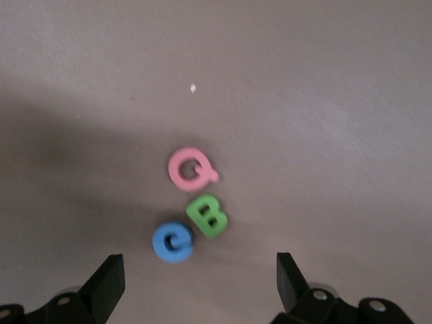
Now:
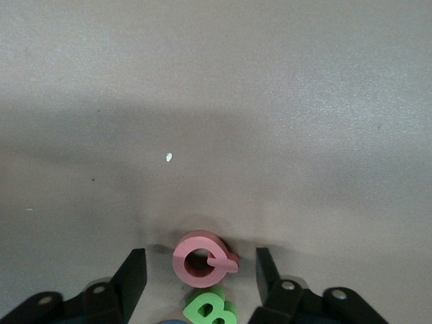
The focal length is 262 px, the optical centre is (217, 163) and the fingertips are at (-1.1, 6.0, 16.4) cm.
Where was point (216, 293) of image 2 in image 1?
[212, 195]
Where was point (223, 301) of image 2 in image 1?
[218, 202]
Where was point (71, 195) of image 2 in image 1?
[112, 109]
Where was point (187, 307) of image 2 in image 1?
[189, 205]
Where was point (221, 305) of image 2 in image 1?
[215, 205]
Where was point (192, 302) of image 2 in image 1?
[193, 201]
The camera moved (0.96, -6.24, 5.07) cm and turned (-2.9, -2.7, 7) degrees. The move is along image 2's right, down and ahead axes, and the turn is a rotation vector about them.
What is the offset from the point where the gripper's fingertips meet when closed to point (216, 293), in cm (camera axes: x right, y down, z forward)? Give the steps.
Same point in image 1: (212, 195)
Lens distortion: small
With the camera's turn undone = (212, 195) rotated by (2.9, 2.7, -7) degrees = (227, 181)
Parallax in y = 181 - 293 = -112 px
Pixels from centre = 181 - 163 = 18 px
Depth = (focal length * move down - pixels from centre * move ahead) / parallax = (262 * (-6.24) - 18 * 5.07) / (-112) = (-1634.88 - 91.26) / (-112) = -1726.14 / (-112) = 15.4 cm
Right of the camera: about -0.1 cm
Down from the camera: about 7.8 cm
From the fingertips = (right, down, depth) - fingertips = (-0.1, 7.8, 15.4) - (-1.1, 6.0, 16.4) = (1.0, 1.8, -1.0) cm
Is that point where the fingertips would close? maybe
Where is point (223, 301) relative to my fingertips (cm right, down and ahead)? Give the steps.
Same point in image 1: (218, 202)
Lens distortion: small
With the camera's turn undone = (218, 202) rotated by (2.9, 2.7, -7) degrees = (234, 187)
Parallax in y = 187 - 301 = -114 px
Pixels from centre = 187 - 163 = 24 px
Depth = (focal length * move down - pixels from centre * move ahead) / parallax = (262 * (-6.24) - 24 * 5.07) / (-114) = (-1634.88 - 121.68) / (-114) = -1756.56 / (-114) = 15.4 cm
Right of the camera = (x - centre x) * depth / focal length = (223 - 217) * 15.4 / 262 = 0.4 cm
Down from the camera = (y - centre y) * depth / focal length = (301 - 163) * 15.4 / 262 = 8.1 cm
From the fingertips = (right, down, depth) - fingertips = (0.4, 8.1, 15.4) - (-1.1, 6.0, 16.4) = (1.5, 2.1, -1.0) cm
Is that point where the fingertips would close? no
